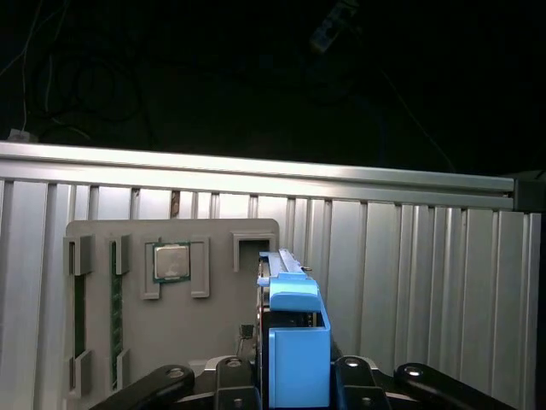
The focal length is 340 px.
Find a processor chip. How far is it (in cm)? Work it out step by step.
Location: (171, 262)
Edge pixels: (153, 262), (188, 262)
Size in the image = 188 − 153 = 35 px
True size ≈ 3.2 cm
Depth = focal length × true size ÷ size in the image = 340 × 3.2 ÷ 35 = 31.1 cm
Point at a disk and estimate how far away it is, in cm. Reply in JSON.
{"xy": [294, 342], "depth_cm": 10.9}
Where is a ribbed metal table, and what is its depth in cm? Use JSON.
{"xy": [409, 283], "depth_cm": 36.8}
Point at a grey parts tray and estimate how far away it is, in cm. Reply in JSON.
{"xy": [214, 342], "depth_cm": 33.5}
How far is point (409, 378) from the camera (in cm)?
10.5
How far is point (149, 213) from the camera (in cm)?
33.8
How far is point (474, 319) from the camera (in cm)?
37.7
